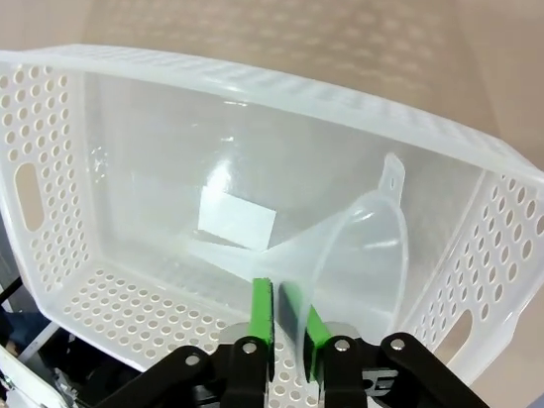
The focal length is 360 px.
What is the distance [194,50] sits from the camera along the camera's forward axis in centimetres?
18.5

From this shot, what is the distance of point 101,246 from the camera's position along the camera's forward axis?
0.296 metres

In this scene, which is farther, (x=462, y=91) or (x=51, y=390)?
(x=51, y=390)

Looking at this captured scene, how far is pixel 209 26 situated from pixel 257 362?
0.167m

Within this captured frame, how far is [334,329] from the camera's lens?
0.379ft

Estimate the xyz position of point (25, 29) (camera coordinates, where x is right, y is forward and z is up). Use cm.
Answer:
(-19.7, 21.2, 14.2)

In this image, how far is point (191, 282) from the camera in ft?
0.911

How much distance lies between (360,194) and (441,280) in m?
0.076

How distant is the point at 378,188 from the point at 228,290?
142 mm

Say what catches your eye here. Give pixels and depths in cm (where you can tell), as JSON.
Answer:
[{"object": "white paper slip", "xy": [236, 218], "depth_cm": 23.2}, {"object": "clear funnel", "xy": [367, 255]}, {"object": "thin wall", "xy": [287, 320]}]

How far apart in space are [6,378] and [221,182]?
2.013m

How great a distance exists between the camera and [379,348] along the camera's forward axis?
10.5 centimetres

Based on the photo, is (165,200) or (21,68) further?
(165,200)

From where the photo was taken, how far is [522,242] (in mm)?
117

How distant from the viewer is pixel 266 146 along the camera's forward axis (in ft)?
0.658

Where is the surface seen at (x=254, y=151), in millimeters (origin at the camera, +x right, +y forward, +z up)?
(-10, 204, 31)

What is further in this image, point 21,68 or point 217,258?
point 217,258

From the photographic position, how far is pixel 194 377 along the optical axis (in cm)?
8.9
